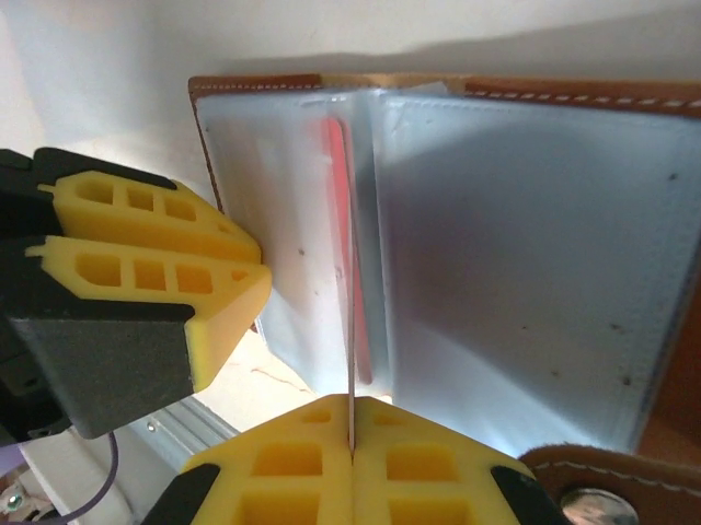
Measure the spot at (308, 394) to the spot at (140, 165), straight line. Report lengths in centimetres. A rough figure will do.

About 13 centimetres.

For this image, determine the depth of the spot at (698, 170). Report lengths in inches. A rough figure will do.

About 3 inches.

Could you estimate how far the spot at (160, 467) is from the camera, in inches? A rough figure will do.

About 17 inches.

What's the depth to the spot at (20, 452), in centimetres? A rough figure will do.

About 72 centimetres.

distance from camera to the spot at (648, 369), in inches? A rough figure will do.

About 3 inches.

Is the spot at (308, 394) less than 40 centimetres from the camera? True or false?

True.

